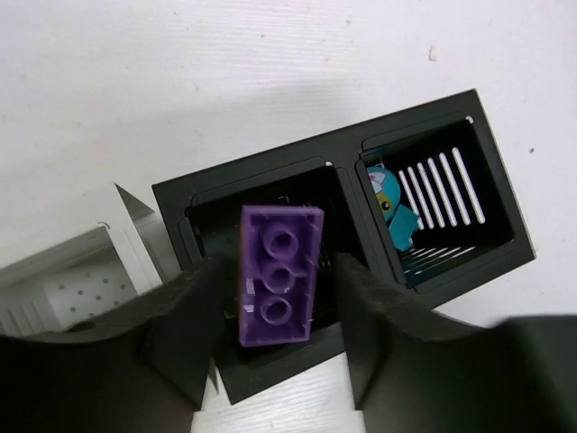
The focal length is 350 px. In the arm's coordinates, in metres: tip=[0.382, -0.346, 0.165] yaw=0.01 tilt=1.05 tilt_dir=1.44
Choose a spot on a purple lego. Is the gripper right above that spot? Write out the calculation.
Purple lego: pixel (269, 301)
Where the gripper would land: (277, 259)
Gap right in the picture: about -0.005 m
Gap up in the picture: about -0.017 m
Picture right, in the arm's axes = (cos(yaw), sin(yaw)) = (cos(0.01), sin(0.01)) = (1.000, 0.010)
Picture up, in the arm's axes = (-sin(yaw), cos(yaw)) = (-0.010, 1.000)
Move = gap right * picture right + gap up * picture up = -0.005 * (1.000, 0.010) + (-0.017) * (-0.010, 1.000) = (-0.005, -0.017) m
Target = tip + move = (0.382, -0.346) + (-0.005, -0.017) = (0.377, -0.363) m
Distance to move = sqrt((-0.005)^2 + (-0.017)^2) = 0.018 m
Lined up (within 0.02 m)? 0.018 < 0.02, so yes
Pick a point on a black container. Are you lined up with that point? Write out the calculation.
Black container: pixel (480, 243)
Where the gripper would land: (277, 259)
Gap right in the picture: about 0.138 m
Gap up in the picture: about 0.012 m
Picture right, in the arm's axes = (cos(yaw), sin(yaw)) = (cos(0.01), sin(0.01)) = (1.000, 0.010)
Picture up, in the arm's axes = (-sin(yaw), cos(yaw)) = (-0.010, 1.000)
Move = gap right * picture right + gap up * picture up = 0.138 * (1.000, 0.010) + 0.012 * (-0.010, 1.000) = (0.138, 0.013) m
Target = tip + move = (0.382, -0.346) + (0.138, 0.013) = (0.520, -0.333) m
Distance to move = sqrt(0.138^2 + 0.013^2) = 0.139 m
Lined up (within 0.02 m)? 0.139 >= 0.02, so no
